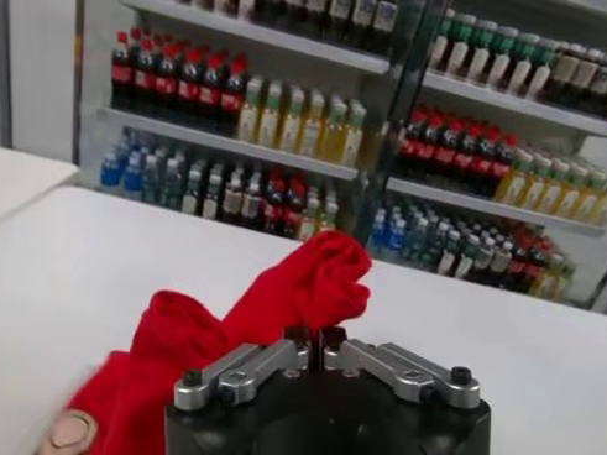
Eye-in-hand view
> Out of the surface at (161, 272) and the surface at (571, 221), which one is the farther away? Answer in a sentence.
From the camera's viewpoint, the farther of the surface at (161, 272) and the surface at (571, 221) is the surface at (571, 221).
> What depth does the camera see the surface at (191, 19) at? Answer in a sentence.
The distance from the camera to the surface at (191, 19) is 121.1 cm.
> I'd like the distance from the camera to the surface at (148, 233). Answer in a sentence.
From where the picture was taken, the surface at (148, 233) is about 55.3 cm away.
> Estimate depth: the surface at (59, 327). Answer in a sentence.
Looking through the camera, the surface at (59, 327) is about 36.6 cm away.
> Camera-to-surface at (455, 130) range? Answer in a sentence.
From the lens, the surface at (455, 130) is about 141.4 cm away.
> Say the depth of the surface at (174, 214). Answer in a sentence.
The camera is separated from the surface at (174, 214) by 62.0 cm.
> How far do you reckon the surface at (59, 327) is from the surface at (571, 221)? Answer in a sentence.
A string stretched from the surface at (59, 327) to the surface at (571, 221) would measure 168.1 cm.
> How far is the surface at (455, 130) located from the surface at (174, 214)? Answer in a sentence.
The real-world distance between the surface at (455, 130) and the surface at (174, 214) is approximately 111.3 cm.
